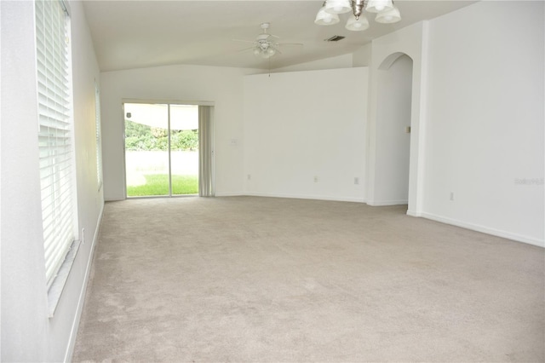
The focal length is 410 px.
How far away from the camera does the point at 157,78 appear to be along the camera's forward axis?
29.6 feet

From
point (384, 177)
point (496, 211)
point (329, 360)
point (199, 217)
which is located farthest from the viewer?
point (384, 177)

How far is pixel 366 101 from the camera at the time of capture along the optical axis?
8.38 metres

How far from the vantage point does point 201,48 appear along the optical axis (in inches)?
296

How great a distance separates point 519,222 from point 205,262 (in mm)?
3911

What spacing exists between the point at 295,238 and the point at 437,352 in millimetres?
3005

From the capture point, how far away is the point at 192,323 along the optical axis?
110 inches

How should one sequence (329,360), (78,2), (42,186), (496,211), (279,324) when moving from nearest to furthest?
1. (42,186)
2. (329,360)
3. (279,324)
4. (78,2)
5. (496,211)

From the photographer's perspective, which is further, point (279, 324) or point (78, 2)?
point (78, 2)

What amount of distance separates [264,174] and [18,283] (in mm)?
8112

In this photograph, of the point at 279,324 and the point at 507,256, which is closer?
the point at 279,324

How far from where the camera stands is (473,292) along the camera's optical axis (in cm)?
337

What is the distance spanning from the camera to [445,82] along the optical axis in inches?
247

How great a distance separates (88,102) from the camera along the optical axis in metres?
4.68

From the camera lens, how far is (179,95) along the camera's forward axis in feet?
30.2

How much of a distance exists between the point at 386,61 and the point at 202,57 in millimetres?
3647

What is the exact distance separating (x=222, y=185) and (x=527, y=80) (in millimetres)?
6427

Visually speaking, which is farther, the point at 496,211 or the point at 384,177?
the point at 384,177

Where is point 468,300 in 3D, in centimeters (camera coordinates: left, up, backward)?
(-152, -92, -320)

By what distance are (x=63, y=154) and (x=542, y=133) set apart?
5.05m

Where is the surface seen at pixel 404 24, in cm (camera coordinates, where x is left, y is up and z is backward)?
(-214, 255, -672)

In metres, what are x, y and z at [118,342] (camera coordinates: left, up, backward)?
(0.93, -0.98, -2.51)

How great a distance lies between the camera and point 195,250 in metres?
4.73
